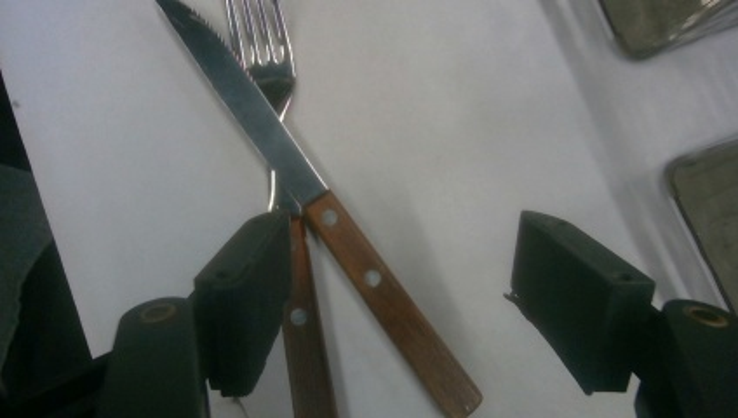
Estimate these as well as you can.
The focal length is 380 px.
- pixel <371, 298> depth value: 141 millimetres
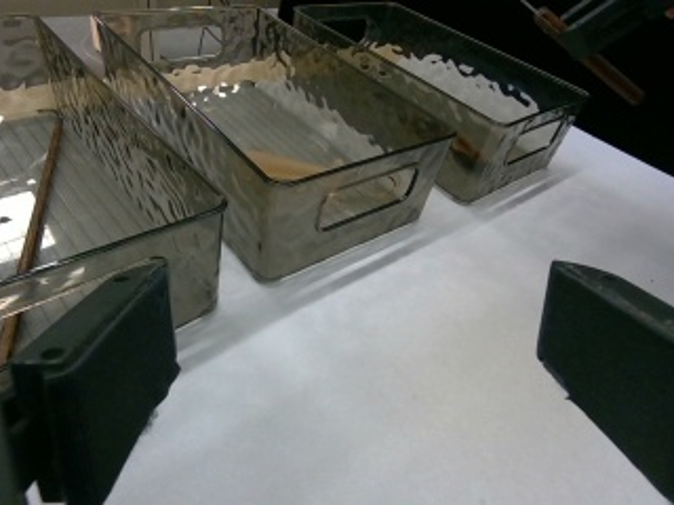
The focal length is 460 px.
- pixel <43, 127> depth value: 353 millimetres
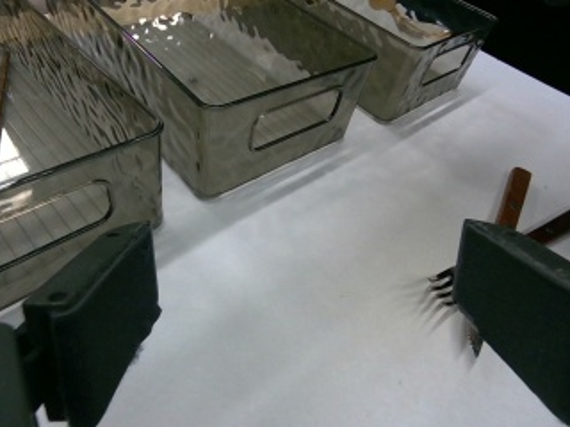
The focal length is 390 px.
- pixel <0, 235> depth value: 215 millimetres
